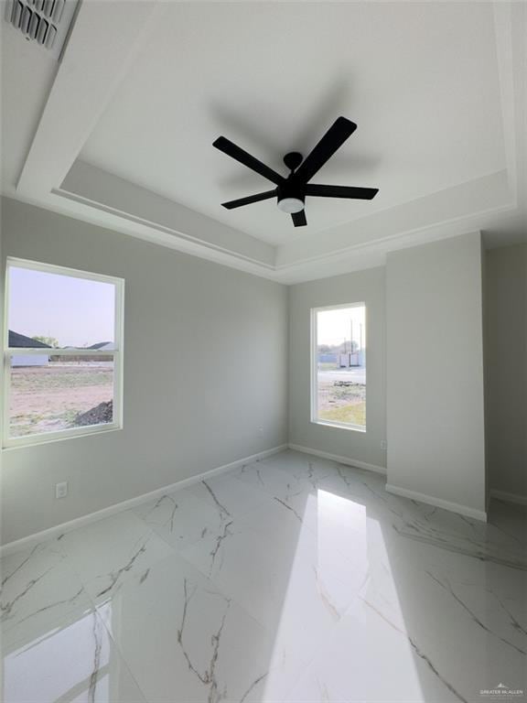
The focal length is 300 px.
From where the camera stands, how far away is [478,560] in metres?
2.11

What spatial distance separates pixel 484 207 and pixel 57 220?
344 cm

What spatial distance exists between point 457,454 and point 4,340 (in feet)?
12.9

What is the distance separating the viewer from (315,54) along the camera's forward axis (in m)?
1.45

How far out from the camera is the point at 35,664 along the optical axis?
142 cm

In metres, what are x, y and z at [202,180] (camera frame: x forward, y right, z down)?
(2.49, -0.50, -1.41)

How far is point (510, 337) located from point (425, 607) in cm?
265

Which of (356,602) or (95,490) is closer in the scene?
(356,602)

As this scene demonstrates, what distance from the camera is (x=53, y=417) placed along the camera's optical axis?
8.11 feet

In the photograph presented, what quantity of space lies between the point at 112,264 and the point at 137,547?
2.37m

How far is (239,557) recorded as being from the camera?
7.05ft

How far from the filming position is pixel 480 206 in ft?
7.97

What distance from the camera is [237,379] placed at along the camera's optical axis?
3.86 m

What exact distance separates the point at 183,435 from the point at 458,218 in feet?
10.9

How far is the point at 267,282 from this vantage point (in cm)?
432

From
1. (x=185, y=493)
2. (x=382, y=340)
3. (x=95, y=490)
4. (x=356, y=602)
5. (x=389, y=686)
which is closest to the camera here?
(x=389, y=686)

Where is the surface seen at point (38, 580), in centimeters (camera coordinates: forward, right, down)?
(193, -144, 147)

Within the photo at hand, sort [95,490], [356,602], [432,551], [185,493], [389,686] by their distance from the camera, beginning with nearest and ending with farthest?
[389,686] → [356,602] → [432,551] → [95,490] → [185,493]

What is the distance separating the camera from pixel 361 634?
1.56 meters

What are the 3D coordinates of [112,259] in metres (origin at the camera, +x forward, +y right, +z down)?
(2.76, -1.38, -0.84)

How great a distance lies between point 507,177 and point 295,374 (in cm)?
315

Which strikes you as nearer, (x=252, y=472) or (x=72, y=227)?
(x=72, y=227)

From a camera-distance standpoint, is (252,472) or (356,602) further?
(252,472)
